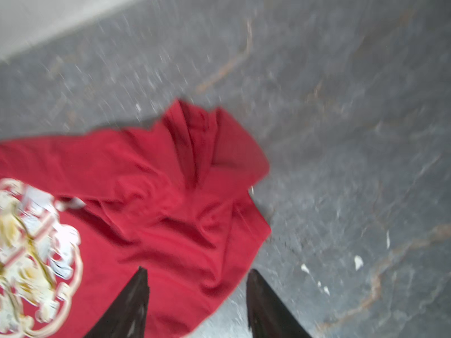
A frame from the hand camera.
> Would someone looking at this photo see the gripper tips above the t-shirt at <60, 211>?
no
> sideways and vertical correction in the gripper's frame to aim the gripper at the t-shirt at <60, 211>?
177mm left, 70mm down
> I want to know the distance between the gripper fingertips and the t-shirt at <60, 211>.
approximately 233mm
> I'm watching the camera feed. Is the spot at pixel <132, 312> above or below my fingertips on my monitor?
below
